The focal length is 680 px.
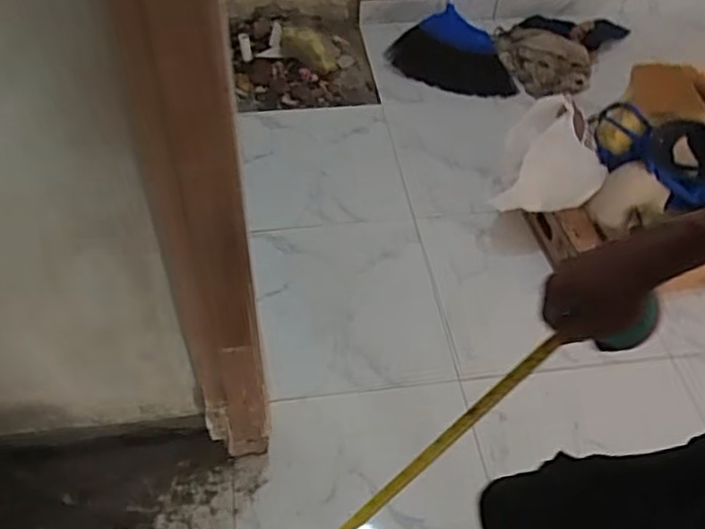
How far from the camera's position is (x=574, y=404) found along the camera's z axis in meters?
1.511

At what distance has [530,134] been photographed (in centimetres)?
150.5

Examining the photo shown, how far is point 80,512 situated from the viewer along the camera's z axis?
48.27 inches

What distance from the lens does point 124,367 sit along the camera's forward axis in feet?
3.637

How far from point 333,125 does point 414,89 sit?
0.909 ft

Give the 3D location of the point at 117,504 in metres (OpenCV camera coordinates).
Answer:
(-0.428, 0.437, 1.231)

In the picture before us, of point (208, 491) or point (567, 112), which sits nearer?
point (208, 491)

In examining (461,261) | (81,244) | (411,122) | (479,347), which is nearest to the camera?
(81,244)

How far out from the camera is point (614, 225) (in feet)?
5.142

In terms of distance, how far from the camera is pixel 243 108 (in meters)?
1.970

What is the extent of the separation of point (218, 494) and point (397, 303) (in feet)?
1.933

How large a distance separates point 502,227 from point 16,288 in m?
1.166

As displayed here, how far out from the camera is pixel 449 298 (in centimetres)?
160.6

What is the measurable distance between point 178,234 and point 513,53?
1.570 m

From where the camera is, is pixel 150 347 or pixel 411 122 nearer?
pixel 150 347

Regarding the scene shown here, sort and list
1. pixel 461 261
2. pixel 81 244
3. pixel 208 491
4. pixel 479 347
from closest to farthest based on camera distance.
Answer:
1. pixel 81 244
2. pixel 208 491
3. pixel 479 347
4. pixel 461 261

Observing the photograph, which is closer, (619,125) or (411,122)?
(619,125)

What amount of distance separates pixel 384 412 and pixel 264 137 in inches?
34.51

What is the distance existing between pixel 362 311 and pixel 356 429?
1.013 ft

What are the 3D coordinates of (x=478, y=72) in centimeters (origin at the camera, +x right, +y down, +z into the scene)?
(37.6, -57.2, 200.9)

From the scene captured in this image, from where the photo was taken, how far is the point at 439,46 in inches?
78.79

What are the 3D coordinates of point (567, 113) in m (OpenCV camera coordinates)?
(0.479, -0.336, 1.505)

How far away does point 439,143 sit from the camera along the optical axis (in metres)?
1.857
